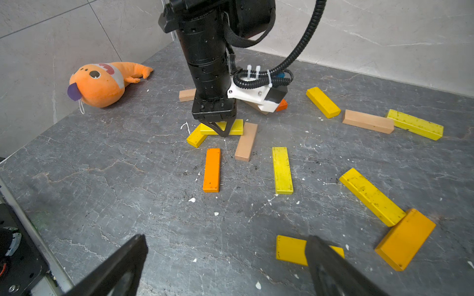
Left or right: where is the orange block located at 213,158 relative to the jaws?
left
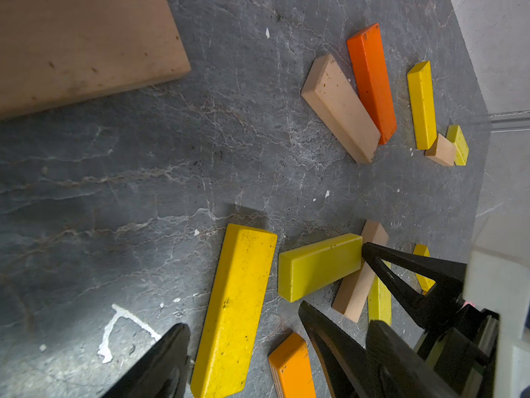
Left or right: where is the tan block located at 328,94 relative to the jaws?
right
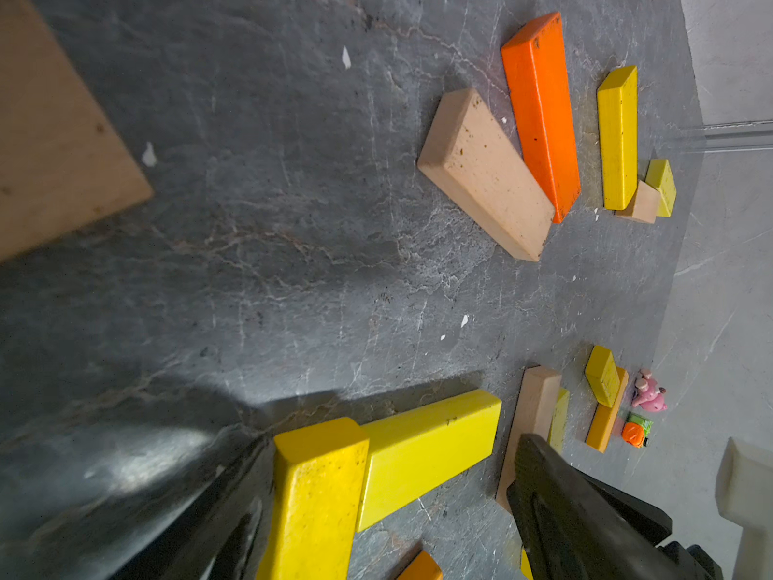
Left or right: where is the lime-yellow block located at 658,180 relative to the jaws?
right
